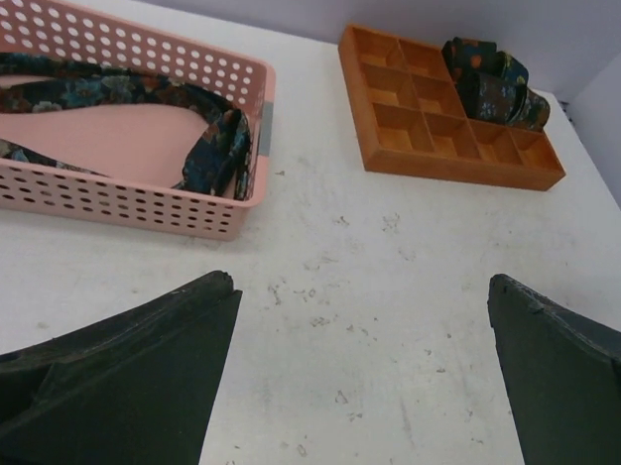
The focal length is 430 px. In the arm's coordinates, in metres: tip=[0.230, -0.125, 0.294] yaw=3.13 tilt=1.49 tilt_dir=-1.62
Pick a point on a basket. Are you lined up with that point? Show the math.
Basket: pixel (130, 142)
Going straight down, the gripper lands at: (233, 424)
Error right in the image ≈ -0.161 m
Error up in the image ≈ 0.269 m
Image right, in the arm's axes = (cos(yaw), sin(yaw)) = (cos(3.13), sin(3.13)) = (-1.000, 0.012)
Image up, in the arm's axes = (-sin(yaw), cos(yaw)) = (-0.012, -1.000)
Move = error right × image right + error up × image up = -0.161 × (-1.000, 0.012) + 0.269 × (-0.012, -1.000) = (0.158, -0.271) m
New position = tip + move = (0.230, -0.125) + (0.158, -0.271) = (0.388, -0.396) m
Length of the move = √(0.158² + (-0.271)²) = 0.314 m
Lined up (within 0.02 m)? 0.314 ≥ 0.02, so no
